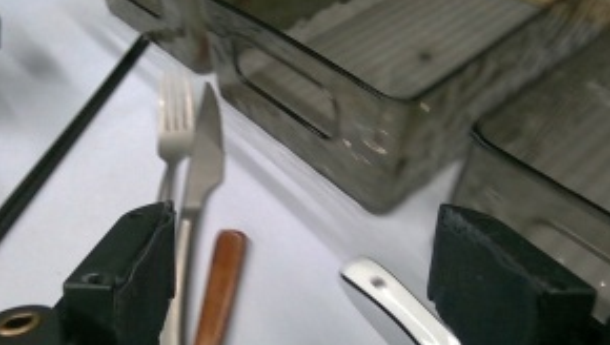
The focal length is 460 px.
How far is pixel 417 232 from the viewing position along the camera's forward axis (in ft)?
0.771

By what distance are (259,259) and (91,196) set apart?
0.111 m

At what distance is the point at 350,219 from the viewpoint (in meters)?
0.241

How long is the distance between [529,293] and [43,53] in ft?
1.321

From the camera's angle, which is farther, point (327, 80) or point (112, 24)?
point (112, 24)

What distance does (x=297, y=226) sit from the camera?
239 mm

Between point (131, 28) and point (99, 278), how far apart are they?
36.5cm

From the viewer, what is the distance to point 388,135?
20.3 cm

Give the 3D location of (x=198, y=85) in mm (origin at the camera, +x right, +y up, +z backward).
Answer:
(-76, 62, -325)

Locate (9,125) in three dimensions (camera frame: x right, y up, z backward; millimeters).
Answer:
(-208, 34, -304)

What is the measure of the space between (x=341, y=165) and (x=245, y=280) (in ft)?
0.252

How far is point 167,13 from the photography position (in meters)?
0.316

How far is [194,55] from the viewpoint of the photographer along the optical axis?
32.1 centimetres

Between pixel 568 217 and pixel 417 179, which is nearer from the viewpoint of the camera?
pixel 568 217

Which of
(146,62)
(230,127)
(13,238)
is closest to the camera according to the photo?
(13,238)

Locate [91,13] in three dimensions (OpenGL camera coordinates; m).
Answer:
(-0.193, 0.144, -0.403)

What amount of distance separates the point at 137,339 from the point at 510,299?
60mm

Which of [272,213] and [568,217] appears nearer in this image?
[568,217]

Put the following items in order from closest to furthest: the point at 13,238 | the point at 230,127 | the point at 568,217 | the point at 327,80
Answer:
1. the point at 568,217
2. the point at 327,80
3. the point at 13,238
4. the point at 230,127

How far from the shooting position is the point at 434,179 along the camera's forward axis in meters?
0.258

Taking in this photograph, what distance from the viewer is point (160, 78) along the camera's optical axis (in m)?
0.329

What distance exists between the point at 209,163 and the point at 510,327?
215 millimetres

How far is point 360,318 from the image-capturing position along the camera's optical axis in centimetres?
20.4
